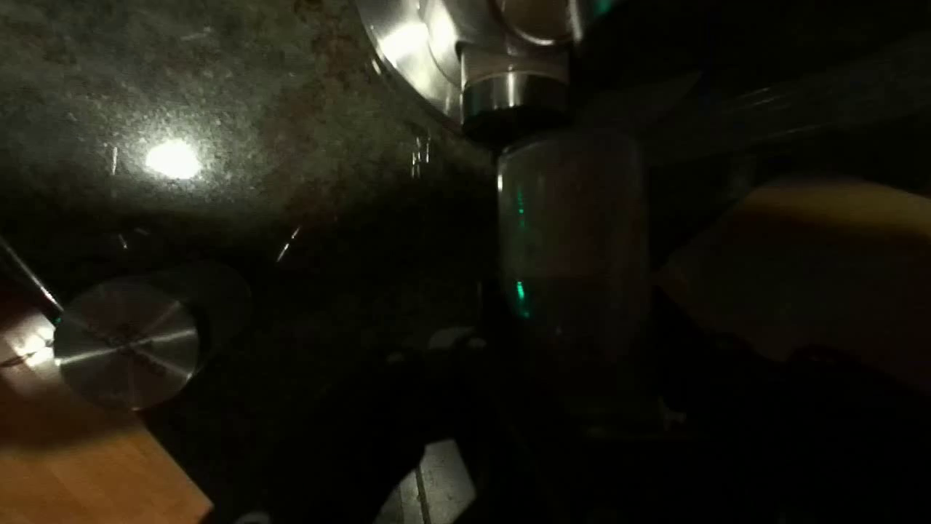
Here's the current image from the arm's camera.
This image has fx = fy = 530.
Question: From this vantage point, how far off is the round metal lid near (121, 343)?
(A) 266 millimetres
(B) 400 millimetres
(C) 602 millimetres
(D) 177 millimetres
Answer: D

